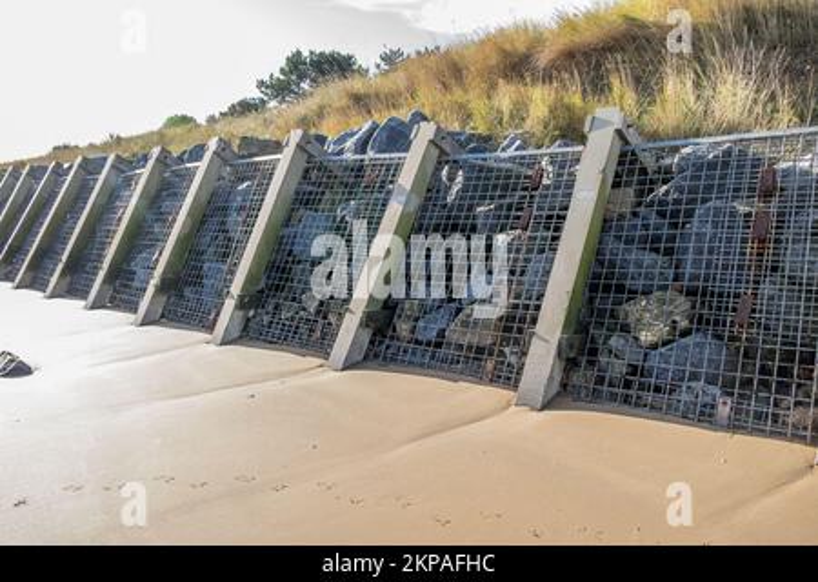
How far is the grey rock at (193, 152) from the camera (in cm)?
961.7
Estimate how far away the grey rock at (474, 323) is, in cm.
479.5
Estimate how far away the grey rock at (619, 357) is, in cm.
417.6
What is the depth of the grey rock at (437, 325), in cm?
507.0
